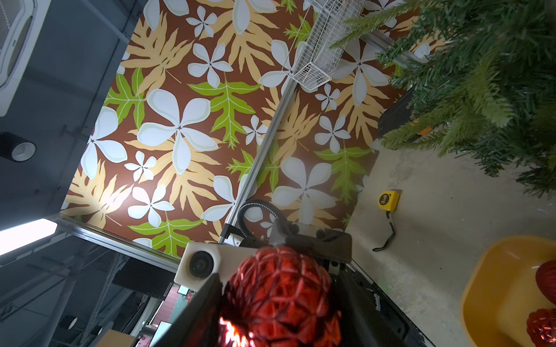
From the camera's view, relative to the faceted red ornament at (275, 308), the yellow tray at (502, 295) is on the right.
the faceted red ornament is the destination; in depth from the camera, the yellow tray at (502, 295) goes closer
